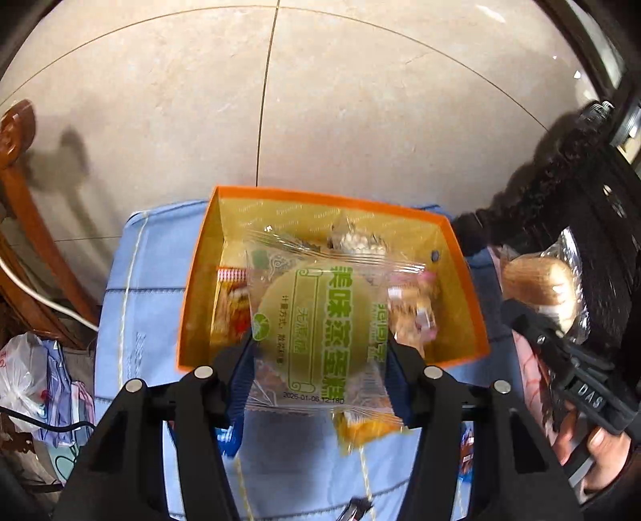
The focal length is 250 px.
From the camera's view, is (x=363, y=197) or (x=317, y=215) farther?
(x=363, y=197)

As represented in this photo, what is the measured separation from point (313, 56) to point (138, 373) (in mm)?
447

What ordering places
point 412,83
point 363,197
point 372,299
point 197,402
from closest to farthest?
point 197,402, point 372,299, point 412,83, point 363,197

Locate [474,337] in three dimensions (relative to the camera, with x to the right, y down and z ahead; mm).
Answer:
(202, 94, 260)

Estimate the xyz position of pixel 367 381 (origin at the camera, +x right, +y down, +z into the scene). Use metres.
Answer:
(0.020, 0.047, 0.090)

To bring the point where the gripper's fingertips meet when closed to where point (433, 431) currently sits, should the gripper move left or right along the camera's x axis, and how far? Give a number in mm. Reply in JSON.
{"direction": "right", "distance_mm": 31}

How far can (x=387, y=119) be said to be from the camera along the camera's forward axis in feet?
0.96

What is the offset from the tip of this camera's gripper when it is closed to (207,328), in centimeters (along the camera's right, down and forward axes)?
(-13.0, 4.3, 13.5)

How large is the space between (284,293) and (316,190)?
0.33m

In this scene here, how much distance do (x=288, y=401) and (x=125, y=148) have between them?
0.39m

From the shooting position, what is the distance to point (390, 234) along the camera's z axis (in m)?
0.38

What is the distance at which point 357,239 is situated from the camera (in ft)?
1.07

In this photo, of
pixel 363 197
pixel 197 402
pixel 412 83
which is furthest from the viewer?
pixel 363 197

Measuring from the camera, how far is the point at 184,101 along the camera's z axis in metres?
0.23

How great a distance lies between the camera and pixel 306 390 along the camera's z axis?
0.09m

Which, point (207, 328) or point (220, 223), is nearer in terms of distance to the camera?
point (207, 328)

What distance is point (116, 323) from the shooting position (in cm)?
26.1

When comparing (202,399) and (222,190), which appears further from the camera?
(222,190)

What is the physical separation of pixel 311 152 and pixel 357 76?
13.2 cm

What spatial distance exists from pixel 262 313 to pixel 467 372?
39.6cm

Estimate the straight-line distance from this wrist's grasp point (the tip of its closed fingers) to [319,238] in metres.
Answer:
0.26

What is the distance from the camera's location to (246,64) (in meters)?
0.20

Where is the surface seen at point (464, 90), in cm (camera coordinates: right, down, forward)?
(21.3, -25.0, 24.1)

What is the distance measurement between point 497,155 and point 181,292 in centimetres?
59.4

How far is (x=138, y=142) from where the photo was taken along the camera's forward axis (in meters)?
0.25

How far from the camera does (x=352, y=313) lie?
0.10 meters

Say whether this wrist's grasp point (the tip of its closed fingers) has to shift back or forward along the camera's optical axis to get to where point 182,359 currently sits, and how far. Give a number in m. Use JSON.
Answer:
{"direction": "forward", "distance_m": 0.046}
